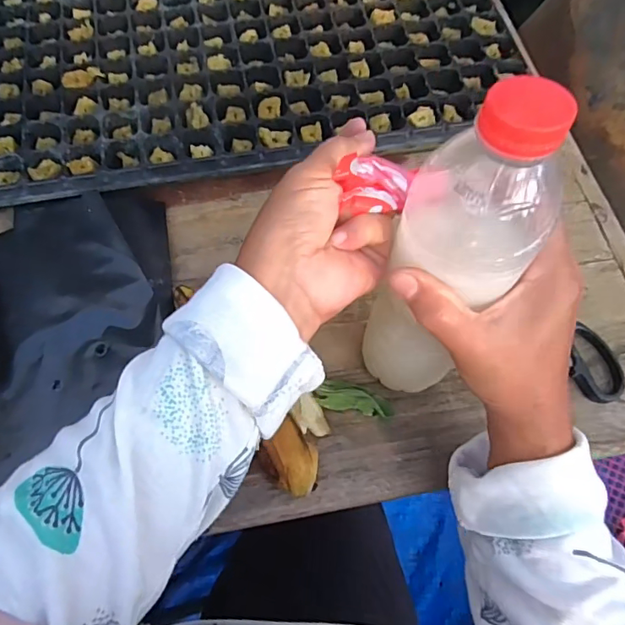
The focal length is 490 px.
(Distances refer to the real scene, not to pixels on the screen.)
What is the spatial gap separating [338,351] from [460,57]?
0.310 m

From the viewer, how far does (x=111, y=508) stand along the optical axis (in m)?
0.194

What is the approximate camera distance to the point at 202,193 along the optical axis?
16.80 inches

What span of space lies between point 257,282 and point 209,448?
79mm

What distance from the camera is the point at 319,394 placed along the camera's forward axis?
350 millimetres

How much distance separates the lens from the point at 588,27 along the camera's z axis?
506 millimetres

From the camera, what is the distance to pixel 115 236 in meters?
0.364

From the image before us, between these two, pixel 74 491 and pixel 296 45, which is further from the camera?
pixel 296 45

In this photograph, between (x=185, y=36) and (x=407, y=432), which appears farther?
(x=185, y=36)

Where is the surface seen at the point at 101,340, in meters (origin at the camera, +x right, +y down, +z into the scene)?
(-0.152, 0.020, 0.339)

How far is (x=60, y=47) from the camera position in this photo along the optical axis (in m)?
0.436

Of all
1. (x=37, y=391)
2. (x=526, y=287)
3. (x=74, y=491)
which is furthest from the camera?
(x=37, y=391)

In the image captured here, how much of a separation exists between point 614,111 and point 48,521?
1.896 ft

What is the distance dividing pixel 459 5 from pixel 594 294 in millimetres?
311

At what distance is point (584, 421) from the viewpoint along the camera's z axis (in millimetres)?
377

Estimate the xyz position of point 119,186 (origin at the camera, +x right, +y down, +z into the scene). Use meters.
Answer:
(-0.160, -0.104, 0.387)

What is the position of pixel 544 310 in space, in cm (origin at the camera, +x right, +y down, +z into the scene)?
(11.1, -0.1, 24.3)

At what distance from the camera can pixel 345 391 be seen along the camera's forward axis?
35.7 cm

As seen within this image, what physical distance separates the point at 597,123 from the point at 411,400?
1.196ft

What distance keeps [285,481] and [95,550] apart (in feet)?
0.465

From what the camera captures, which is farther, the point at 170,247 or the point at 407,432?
the point at 170,247

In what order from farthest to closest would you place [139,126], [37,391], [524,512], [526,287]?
[139,126], [37,391], [524,512], [526,287]

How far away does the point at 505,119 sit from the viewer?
0.593ft
